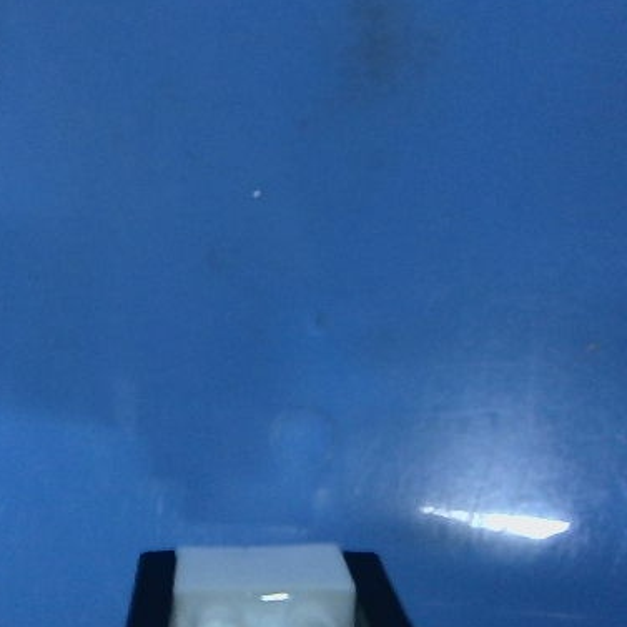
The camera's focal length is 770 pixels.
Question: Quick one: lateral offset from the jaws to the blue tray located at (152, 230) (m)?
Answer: left: 0.024

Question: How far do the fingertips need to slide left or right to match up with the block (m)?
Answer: left: 0.002

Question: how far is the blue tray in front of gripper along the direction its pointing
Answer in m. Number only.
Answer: 0.017

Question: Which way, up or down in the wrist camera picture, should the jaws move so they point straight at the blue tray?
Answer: up

